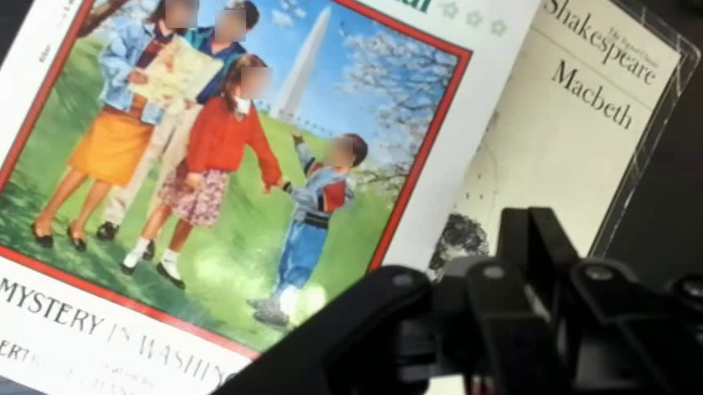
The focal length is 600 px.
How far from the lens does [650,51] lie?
21.6 centimetres

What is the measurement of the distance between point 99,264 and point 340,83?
91mm

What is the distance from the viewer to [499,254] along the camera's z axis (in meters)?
0.14

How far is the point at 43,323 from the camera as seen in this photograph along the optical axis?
18.9 cm

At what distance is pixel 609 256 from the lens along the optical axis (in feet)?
0.84

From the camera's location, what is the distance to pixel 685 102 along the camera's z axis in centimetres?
26.1

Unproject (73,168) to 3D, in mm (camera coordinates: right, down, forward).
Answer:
(-81, -9, 186)

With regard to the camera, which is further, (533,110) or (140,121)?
(533,110)

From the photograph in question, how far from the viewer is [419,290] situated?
11.7cm

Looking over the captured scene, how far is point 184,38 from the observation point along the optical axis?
184 millimetres

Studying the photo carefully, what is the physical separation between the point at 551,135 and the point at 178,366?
0.15m

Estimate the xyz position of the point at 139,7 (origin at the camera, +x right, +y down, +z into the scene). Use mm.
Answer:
(-62, -56, 183)

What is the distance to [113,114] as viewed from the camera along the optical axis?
0.608 feet

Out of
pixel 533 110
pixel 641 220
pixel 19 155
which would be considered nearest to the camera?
pixel 19 155

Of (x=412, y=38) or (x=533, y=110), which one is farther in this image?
(x=533, y=110)

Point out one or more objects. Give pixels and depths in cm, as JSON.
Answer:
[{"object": "cream book titled Macbeth", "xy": [586, 161], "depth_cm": 21.4}]

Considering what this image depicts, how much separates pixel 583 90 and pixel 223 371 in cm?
15.7

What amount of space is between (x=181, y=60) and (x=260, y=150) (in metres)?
0.04
